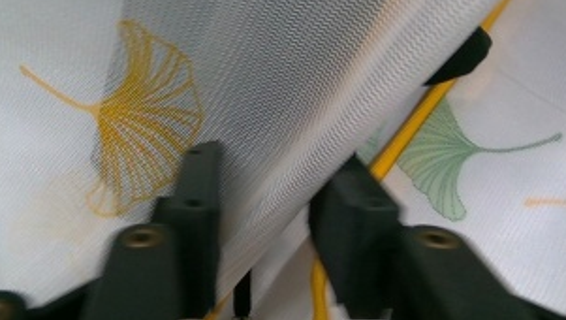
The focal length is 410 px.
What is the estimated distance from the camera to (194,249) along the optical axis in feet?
0.24

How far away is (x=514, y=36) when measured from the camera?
18.0cm

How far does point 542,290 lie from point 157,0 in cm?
15.5

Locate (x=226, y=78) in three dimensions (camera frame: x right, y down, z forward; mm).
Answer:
(-16, -23, 113)

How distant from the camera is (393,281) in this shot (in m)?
0.07

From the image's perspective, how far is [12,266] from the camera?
130 mm

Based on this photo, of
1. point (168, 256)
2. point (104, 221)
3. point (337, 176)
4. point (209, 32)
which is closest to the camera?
point (168, 256)

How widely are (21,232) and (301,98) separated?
0.363ft

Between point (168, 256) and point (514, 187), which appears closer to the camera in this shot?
point (168, 256)

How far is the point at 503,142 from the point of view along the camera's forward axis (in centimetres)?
16.0

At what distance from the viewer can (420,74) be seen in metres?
0.09

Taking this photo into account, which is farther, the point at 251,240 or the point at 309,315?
the point at 309,315

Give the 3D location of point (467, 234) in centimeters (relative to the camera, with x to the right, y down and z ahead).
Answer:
(6.2, 2.6, 14.6)

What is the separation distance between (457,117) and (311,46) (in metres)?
0.09

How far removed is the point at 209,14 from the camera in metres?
0.11

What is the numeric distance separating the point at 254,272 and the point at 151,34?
0.09 m

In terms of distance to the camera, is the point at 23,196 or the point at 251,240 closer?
the point at 251,240

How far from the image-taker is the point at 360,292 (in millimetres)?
77

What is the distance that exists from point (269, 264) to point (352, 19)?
0.08 m

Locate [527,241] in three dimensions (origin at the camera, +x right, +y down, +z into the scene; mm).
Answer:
(82, 28, 146)

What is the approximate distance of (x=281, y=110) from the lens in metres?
0.10

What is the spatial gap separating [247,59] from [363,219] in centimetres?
5.6

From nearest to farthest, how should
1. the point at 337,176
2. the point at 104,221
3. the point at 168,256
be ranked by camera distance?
the point at 168,256, the point at 337,176, the point at 104,221
